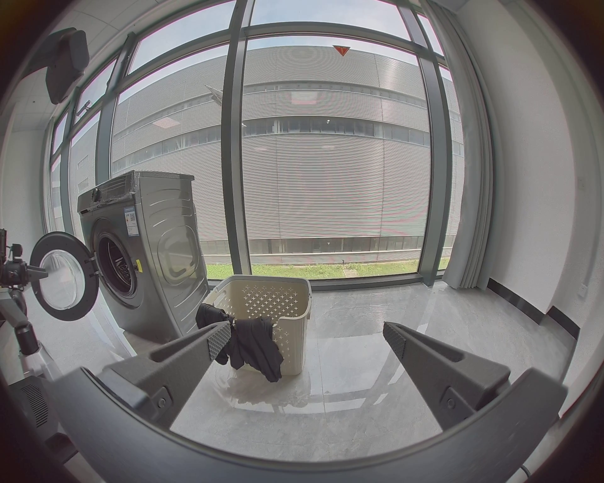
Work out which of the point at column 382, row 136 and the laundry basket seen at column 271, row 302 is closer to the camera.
the laundry basket seen at column 271, row 302
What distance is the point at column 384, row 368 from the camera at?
551 millimetres
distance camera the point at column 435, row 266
1066 millimetres
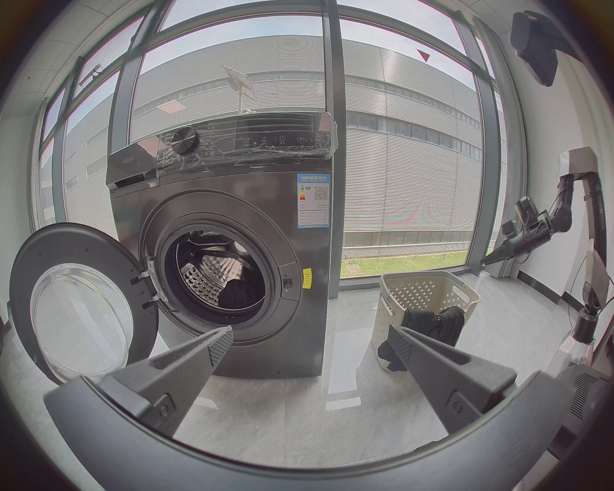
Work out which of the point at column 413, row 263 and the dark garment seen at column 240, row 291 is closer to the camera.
the dark garment seen at column 240, row 291
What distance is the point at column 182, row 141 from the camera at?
249 millimetres
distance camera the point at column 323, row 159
301 millimetres
